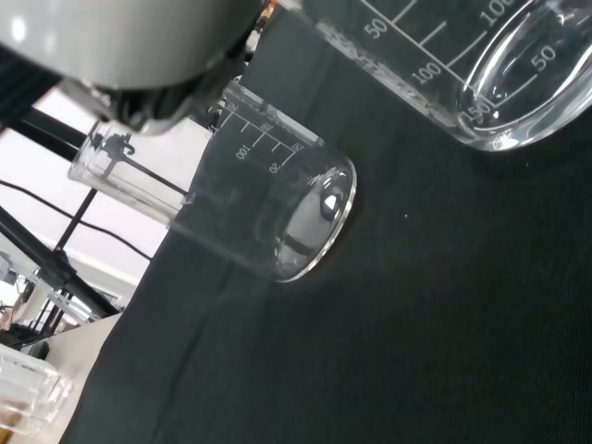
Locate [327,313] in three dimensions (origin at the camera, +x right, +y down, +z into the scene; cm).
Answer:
(1.0, 3.1, 19.7)

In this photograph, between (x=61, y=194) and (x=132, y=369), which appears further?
(x=61, y=194)

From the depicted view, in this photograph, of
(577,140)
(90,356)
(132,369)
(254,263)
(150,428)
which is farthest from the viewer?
(90,356)

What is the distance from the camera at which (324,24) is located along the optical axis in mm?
140

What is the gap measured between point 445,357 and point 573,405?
0.037 m

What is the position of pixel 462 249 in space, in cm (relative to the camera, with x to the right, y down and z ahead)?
(4.4, 0.7, 15.2)

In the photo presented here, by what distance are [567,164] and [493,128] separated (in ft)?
0.072

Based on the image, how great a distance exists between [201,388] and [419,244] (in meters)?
0.141

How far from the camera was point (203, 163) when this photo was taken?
22.8 cm

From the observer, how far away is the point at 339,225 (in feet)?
0.727

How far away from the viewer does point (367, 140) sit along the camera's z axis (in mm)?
243

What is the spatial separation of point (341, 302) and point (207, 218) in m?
0.070

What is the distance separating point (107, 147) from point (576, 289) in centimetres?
15.4

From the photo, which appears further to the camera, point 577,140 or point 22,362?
point 22,362

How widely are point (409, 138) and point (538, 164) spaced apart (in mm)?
72

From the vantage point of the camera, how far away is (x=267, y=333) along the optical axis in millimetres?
231

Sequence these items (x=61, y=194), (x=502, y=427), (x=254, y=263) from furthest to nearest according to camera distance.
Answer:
(x=61, y=194), (x=254, y=263), (x=502, y=427)

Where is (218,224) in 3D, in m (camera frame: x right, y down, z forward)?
(-0.033, 0.000, 0.233)

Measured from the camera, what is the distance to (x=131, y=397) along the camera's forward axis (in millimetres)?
351

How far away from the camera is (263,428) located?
19.6 centimetres

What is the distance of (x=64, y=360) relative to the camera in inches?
27.98

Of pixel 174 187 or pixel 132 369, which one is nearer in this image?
pixel 174 187

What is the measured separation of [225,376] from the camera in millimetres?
247
